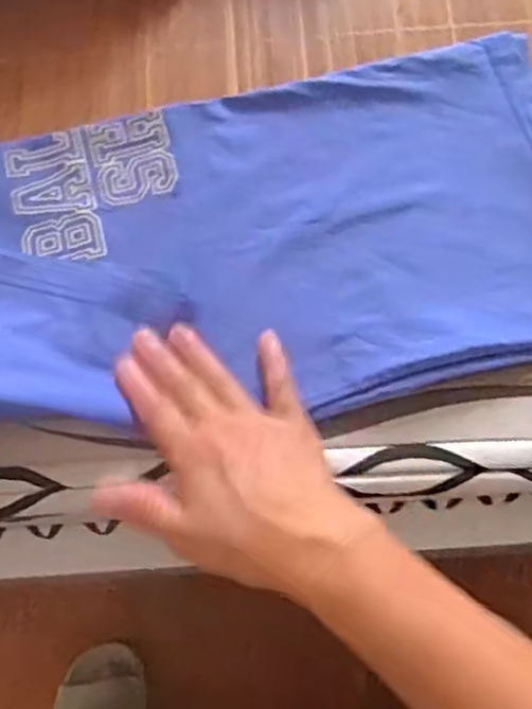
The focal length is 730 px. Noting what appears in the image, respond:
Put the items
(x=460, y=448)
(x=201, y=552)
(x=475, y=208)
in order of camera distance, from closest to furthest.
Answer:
(x=201, y=552)
(x=460, y=448)
(x=475, y=208)

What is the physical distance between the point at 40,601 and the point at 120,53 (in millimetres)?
605

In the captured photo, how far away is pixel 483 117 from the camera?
0.471 meters

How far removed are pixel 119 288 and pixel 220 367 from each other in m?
0.084

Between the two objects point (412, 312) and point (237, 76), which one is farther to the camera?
point (237, 76)

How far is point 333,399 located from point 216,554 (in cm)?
11.4

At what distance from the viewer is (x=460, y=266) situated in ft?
1.470

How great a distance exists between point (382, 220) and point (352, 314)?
6.8 cm

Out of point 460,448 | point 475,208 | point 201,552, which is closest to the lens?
point 201,552

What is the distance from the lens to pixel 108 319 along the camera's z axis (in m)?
0.433

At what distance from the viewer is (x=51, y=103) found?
1.640ft

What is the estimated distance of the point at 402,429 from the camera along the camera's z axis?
0.416 metres

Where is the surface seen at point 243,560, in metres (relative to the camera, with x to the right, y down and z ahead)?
(-0.011, 0.097, 0.344)

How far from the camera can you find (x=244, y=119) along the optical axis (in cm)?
47.9

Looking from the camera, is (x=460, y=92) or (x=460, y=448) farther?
(x=460, y=92)

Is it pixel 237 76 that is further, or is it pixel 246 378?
pixel 237 76

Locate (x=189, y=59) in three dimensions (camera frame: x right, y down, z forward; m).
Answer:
(-0.053, -0.205, 0.503)

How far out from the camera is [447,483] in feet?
1.337

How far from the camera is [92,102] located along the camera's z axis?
0.498m

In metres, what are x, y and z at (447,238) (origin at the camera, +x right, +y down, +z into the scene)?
(0.115, -0.073, 0.456)

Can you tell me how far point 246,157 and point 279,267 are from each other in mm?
81

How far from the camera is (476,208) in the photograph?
0.459 m

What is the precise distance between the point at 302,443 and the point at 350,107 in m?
0.234
